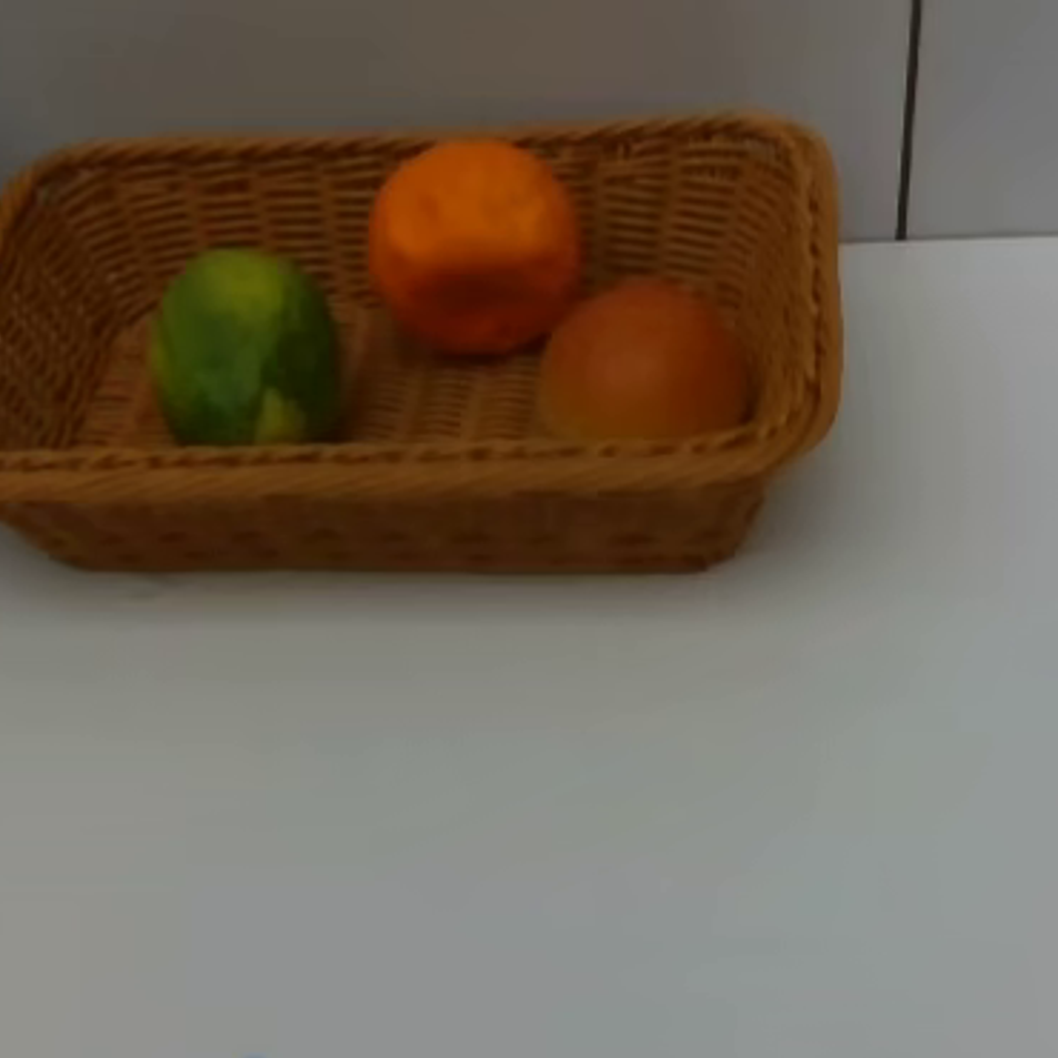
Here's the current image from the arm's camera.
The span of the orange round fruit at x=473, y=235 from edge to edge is 7 centimetres.
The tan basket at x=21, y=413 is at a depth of 58 centimetres.
